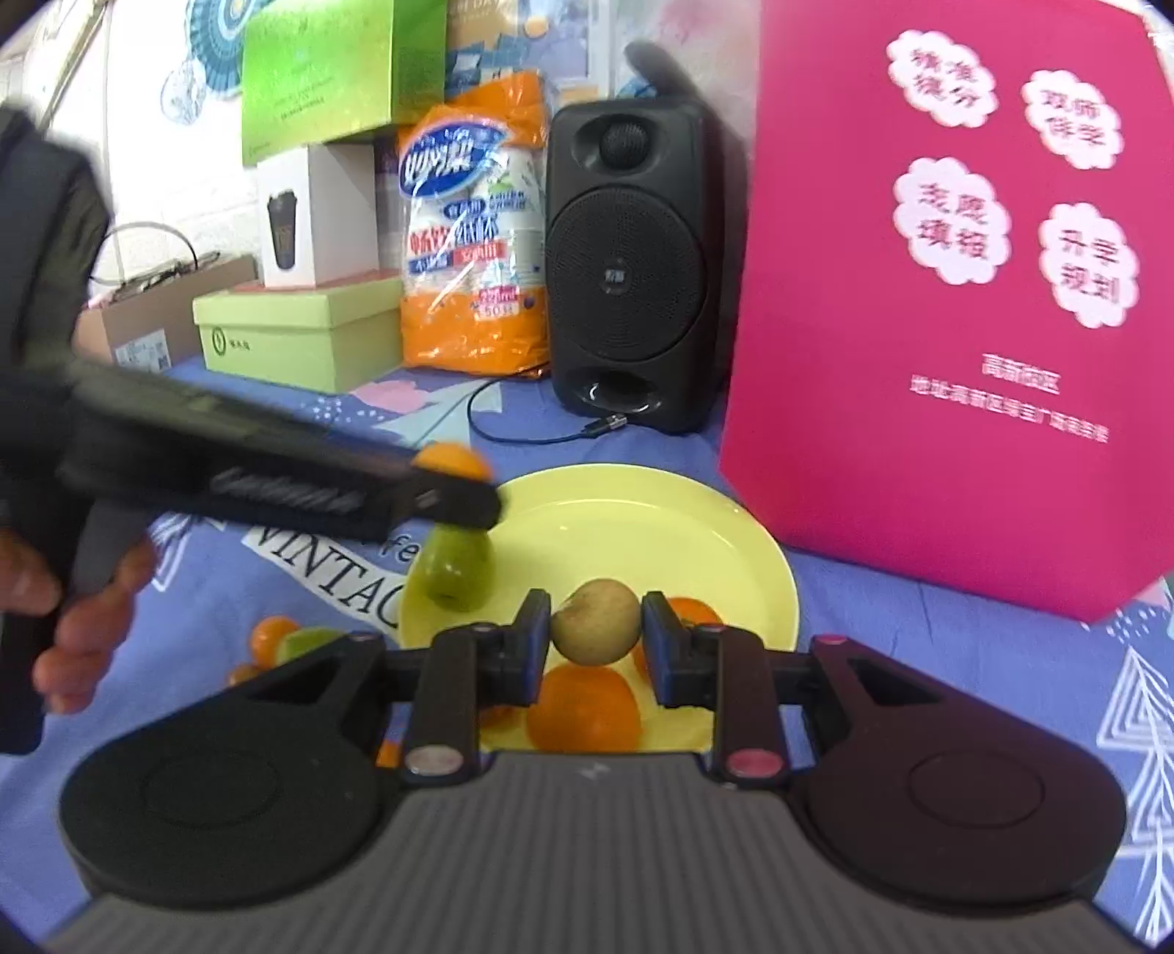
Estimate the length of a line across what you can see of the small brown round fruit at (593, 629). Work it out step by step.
True size ≈ 2.3 cm
Edges: (567, 659), (630, 589)
Size in the image = √((630 − 567)² + (659 − 589)²) = 94 px
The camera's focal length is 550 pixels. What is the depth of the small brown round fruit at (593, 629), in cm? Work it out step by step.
Depth = focal length × true size ÷ size in the image = 550 × 2.3 ÷ 94 = 13.5 cm
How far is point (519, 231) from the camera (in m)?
0.424
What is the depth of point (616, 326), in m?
0.358
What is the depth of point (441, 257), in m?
0.438
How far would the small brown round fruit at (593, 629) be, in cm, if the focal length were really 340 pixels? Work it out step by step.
Depth = focal length × true size ÷ size in the image = 340 × 2.3 ÷ 94 = 8.3 cm
